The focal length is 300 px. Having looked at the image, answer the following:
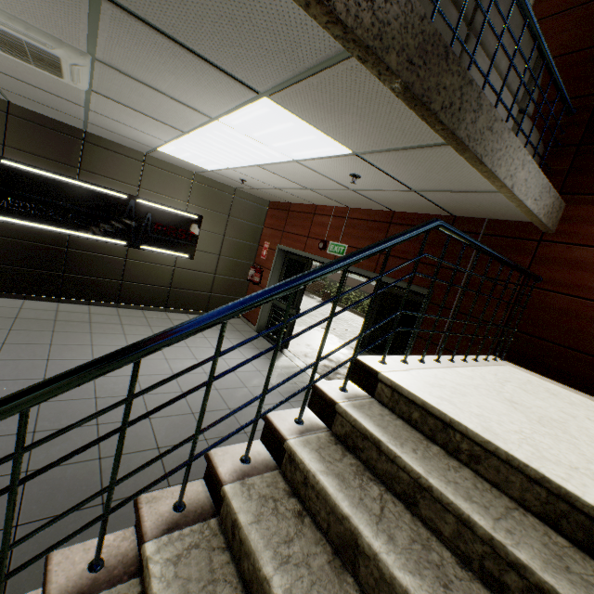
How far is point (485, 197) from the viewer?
114 inches

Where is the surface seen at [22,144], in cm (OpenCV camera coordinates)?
(-461, -257, 499)

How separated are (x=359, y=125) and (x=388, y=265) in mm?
2820

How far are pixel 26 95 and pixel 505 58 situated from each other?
5.64 metres

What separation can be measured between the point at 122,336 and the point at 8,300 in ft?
7.34

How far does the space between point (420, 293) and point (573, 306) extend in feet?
5.76

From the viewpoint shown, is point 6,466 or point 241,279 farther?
point 241,279

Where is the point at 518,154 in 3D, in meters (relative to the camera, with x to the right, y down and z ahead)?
(1.65, -1.06, 2.22)

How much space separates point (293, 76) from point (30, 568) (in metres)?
3.41

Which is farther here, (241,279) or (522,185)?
(241,279)

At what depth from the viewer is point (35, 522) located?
208 centimetres

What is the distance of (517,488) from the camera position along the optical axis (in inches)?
48.1

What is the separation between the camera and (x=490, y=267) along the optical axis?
3555mm

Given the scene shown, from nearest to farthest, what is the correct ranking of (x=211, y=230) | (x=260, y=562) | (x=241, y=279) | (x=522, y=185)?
(x=260, y=562) → (x=522, y=185) → (x=211, y=230) → (x=241, y=279)

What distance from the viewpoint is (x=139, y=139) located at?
15.8 ft

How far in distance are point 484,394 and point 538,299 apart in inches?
76.7

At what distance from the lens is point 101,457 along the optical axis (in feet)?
9.00

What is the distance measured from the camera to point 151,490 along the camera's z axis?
2.56 meters

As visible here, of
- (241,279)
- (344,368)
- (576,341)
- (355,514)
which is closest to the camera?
(355,514)

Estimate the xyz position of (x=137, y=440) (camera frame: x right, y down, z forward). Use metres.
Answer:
(-1.64, 1.47, 3.05)

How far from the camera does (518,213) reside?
3.08 m

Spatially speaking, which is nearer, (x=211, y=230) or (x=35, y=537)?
(x=35, y=537)

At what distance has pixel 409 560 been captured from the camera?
40.6 inches
